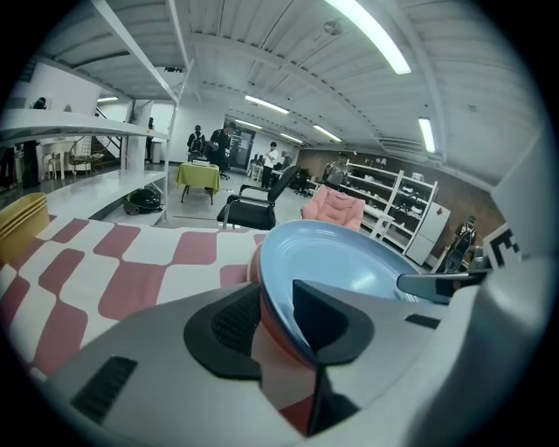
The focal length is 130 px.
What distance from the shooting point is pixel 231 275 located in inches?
6.41

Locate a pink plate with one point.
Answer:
[272, 334]

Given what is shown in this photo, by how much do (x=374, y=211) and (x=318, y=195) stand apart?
923 millimetres

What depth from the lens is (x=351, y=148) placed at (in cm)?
439.6

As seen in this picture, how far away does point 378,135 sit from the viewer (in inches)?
113.85

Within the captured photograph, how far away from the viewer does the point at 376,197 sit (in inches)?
131.83

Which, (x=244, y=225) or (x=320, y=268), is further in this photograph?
(x=244, y=225)

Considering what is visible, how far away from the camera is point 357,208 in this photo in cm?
144.8

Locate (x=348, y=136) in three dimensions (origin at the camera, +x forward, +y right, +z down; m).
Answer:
(3.875, 2.518, -2.909)

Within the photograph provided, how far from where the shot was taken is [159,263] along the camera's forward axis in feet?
0.45

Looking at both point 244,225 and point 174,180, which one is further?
point 174,180

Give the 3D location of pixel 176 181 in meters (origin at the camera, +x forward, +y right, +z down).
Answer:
(1.757, -1.606, -0.600)

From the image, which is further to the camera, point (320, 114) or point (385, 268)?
point (320, 114)

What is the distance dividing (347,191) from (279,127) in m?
3.87

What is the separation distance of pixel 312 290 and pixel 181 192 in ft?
9.93

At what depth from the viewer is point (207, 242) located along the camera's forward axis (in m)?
0.21

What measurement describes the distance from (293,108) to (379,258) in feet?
15.51

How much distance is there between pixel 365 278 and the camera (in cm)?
16.0

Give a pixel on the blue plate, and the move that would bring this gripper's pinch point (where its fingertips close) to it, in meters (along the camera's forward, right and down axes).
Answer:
[341, 257], offset (0.073, 0.088, 0.006)
